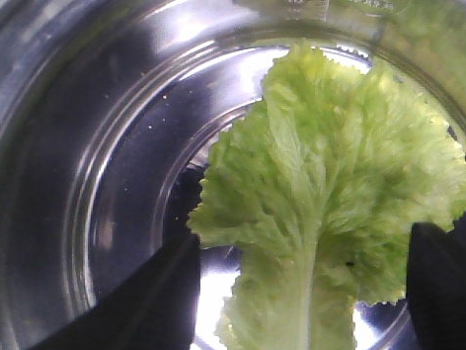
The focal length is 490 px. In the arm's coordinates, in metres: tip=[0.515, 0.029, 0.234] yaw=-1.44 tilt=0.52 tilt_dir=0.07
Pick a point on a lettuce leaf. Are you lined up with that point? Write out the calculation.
Lettuce leaf: pixel (333, 169)
Going straight down, the gripper lands at: (288, 239)
Gap right in the picture ≈ 0.020 m
Gap up in the picture ≈ 0.031 m
Picture right, in the arm's axes = (cos(yaw), sin(yaw)) = (cos(-1.44), sin(-1.44)) = (0.130, -0.991)
Picture up, in the arm's axes = (-sin(yaw), cos(yaw)) = (0.991, 0.130)
Move = gap right × picture right + gap up × picture up = 0.020 × (0.130, -0.991) + 0.031 × (0.991, 0.130) = (0.033, -0.016) m
Goal = tip + move = (0.515, 0.029) + (0.033, -0.016) = (0.548, 0.013) m
Length of the move = √(0.033² + (-0.016)²) = 0.037 m
Lined up (within 0.02 m)? 0.037 ≥ 0.02, so no
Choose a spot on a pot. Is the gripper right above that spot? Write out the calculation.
Pot: pixel (97, 69)
Going straight down, the gripper lands at: (288, 239)
Gap right in the picture ≈ -0.071 m
Gap up in the picture ≈ 0.062 m
Picture right, in the arm's axes = (cos(yaw), sin(yaw)) = (cos(-1.44), sin(-1.44)) = (0.130, -0.991)
Picture up, in the arm's axes = (-sin(yaw), cos(yaw)) = (0.991, 0.130)
Move = gap right × picture right + gap up × picture up = -0.071 × (0.130, -0.991) + 0.062 × (0.991, 0.130) = (0.052, 0.078) m
Goal = tip + move = (0.515, 0.029) + (0.052, 0.078) = (0.567, 0.107) m
Length of the move = √(0.052² + 0.078²) = 0.094 m
Lined up (within 0.02 m)? 0.094 ≥ 0.02, so no
